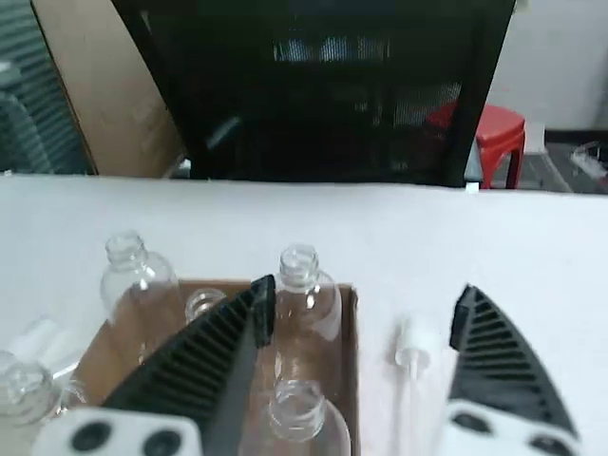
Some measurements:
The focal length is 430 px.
<question>the spot at pixel <393, 361> vs the spot at pixel <313, 210>, which is further away</question>
<answer>the spot at pixel <313, 210></answer>
<question>What's the camera's distance to the spot at pixel <70, 236>? Spell it out.</question>
<answer>forty-five centimetres</answer>
<question>Need the closer of the spot at pixel <173, 289> and the spot at pixel <168, 248> to the camera.</question>
<answer>the spot at pixel <173, 289></answer>
<question>Distance from the spot at pixel <173, 289> to the spot at pixel <87, 226>? Spell it out.</question>
<answer>twenty-four centimetres</answer>
<question>Give me the range from the camera to the spot at pixel <262, 238>. Spell it out.</question>
<answer>forty-two centimetres</answer>
<question>Is the spot at pixel <87, 226> less than 27 centimetres from the camera?</question>
<answer>no</answer>
